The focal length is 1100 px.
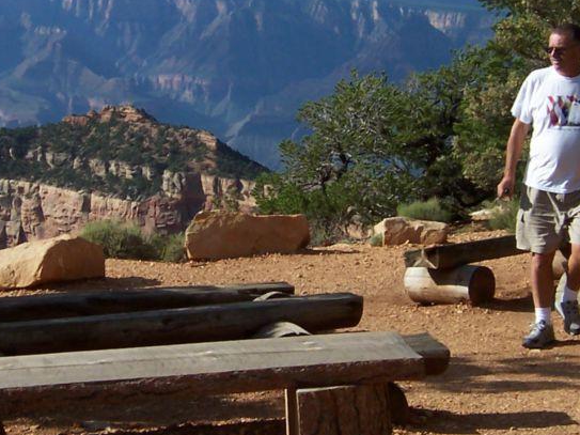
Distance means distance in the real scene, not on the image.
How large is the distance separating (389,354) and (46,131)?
44.2 meters

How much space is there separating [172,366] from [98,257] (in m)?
5.94

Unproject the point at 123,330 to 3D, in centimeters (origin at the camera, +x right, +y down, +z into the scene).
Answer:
(-88, 60, 578)

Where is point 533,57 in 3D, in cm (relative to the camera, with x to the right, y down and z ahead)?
(303, -202, 1414)

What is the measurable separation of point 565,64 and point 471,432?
7.62 feet

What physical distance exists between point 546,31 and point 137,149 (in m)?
28.9

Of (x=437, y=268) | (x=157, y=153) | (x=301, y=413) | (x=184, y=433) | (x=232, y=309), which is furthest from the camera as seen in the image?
(x=157, y=153)

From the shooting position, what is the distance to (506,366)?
6431 millimetres

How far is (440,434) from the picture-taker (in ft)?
16.3

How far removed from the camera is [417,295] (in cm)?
855

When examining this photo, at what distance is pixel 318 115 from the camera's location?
71.6 ft

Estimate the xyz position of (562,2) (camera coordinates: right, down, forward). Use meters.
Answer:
(3.29, -2.62, 13.70)

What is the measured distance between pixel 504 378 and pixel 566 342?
94 centimetres

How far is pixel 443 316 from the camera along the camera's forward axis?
8.10 meters

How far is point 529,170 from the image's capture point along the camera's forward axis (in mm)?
6628

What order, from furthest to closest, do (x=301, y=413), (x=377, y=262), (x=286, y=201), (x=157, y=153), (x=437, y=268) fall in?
(x=157, y=153) → (x=286, y=201) → (x=377, y=262) → (x=437, y=268) → (x=301, y=413)

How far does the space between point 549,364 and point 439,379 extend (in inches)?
26.2

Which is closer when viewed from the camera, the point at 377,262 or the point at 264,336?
the point at 264,336

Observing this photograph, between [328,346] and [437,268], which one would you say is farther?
[437,268]

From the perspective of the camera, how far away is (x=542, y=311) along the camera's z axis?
6.72 m

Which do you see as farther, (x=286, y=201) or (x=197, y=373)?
(x=286, y=201)

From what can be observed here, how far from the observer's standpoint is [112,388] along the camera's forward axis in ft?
12.6

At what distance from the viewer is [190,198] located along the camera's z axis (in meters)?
37.4
